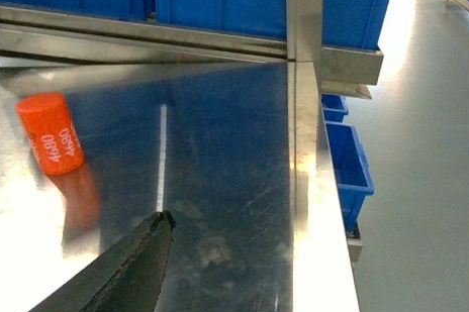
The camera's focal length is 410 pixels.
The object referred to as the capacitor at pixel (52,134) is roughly 9.4 centimeters long.
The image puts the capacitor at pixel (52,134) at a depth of 43.9 centimeters.
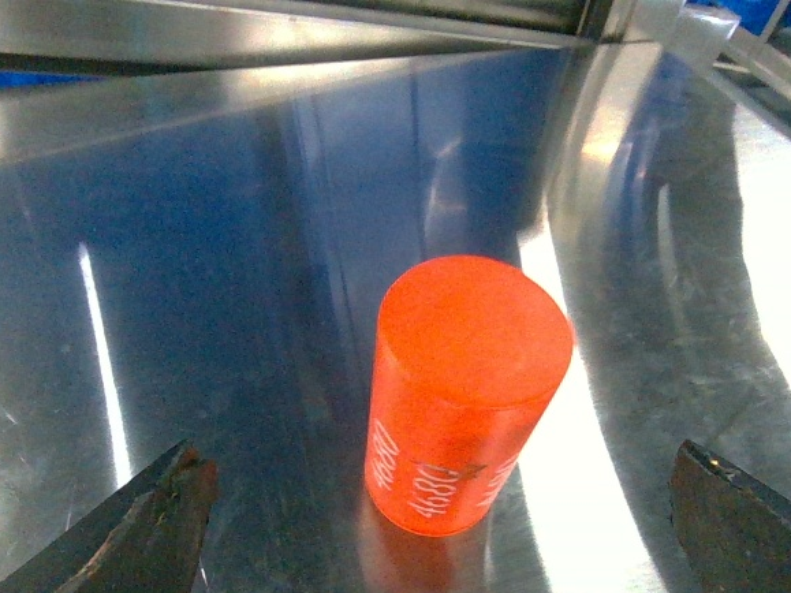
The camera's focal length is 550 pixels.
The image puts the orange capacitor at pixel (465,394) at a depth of 12.1 centimeters.
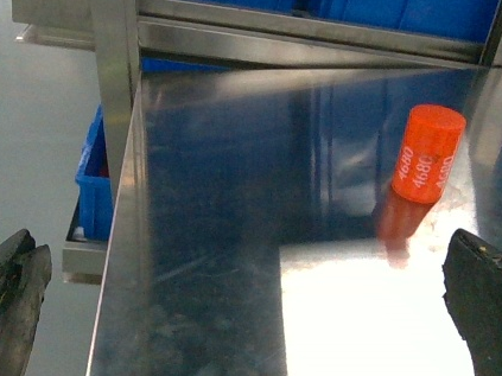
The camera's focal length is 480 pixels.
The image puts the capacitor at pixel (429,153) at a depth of 42.6 centimeters.
